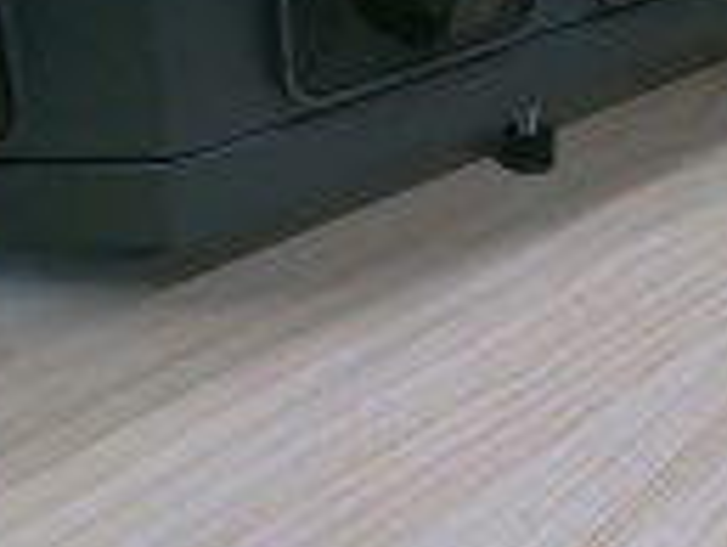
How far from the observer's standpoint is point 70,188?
0.899 ft

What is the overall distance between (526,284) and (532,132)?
0.066 m

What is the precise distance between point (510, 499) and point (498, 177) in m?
0.146

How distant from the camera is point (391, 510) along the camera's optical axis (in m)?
0.231

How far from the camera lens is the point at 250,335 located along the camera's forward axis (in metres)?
0.285

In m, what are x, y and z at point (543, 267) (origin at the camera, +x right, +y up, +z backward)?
(0.046, 0.001, -0.315)

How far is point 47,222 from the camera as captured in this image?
0.279 meters

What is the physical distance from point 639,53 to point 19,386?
217 mm

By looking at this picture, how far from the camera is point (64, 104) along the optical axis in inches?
10.40

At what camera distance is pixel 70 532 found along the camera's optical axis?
0.738 feet

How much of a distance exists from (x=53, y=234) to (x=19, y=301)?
0.084 feet

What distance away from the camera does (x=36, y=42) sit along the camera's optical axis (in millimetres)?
259

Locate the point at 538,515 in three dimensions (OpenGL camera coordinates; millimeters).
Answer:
(34, -47, -230)

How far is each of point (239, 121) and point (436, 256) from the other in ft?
0.222

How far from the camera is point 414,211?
1.119 ft

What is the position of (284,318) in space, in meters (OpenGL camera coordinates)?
(-0.019, -0.011, -0.292)

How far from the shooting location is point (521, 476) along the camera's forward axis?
0.790ft
